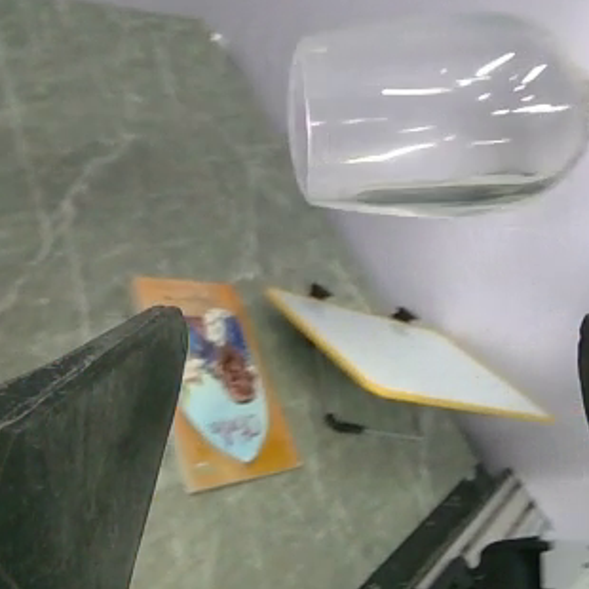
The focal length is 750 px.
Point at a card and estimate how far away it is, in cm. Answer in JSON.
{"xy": [232, 437], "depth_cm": 65.7}
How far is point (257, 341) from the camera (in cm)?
75.7
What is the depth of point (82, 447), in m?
0.104
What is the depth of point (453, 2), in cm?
90.8
